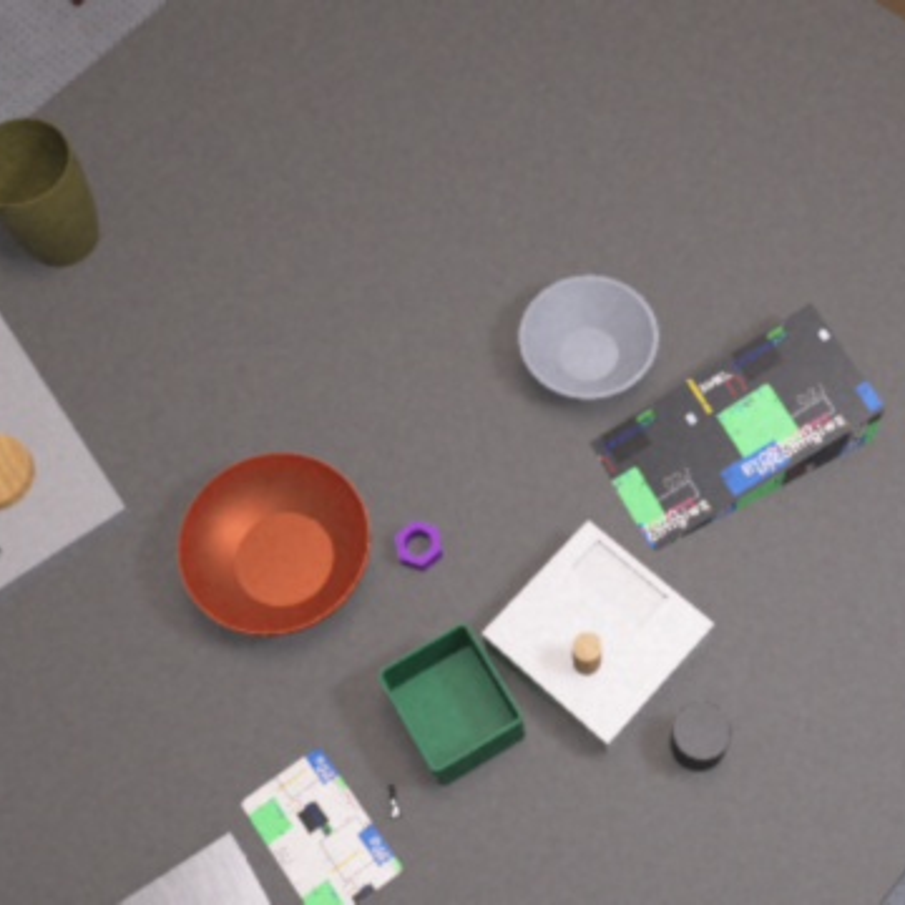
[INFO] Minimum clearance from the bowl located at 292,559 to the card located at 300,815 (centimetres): 6.8
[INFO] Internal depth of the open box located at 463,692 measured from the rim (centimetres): 4.3
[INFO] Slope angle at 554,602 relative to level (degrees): 0
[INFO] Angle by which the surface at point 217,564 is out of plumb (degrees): 55
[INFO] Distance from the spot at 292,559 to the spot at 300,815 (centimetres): 15.4
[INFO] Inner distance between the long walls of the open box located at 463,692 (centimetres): 5.4
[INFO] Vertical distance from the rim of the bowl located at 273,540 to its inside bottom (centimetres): 3.2
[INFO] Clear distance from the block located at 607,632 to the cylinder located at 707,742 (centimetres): 1.8
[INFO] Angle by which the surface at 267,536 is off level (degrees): 0
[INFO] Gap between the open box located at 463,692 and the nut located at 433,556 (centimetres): 5.2
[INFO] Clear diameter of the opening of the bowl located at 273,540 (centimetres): 11.2
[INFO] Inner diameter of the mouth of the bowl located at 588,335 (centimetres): 8.1
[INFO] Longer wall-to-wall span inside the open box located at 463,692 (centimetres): 6.3
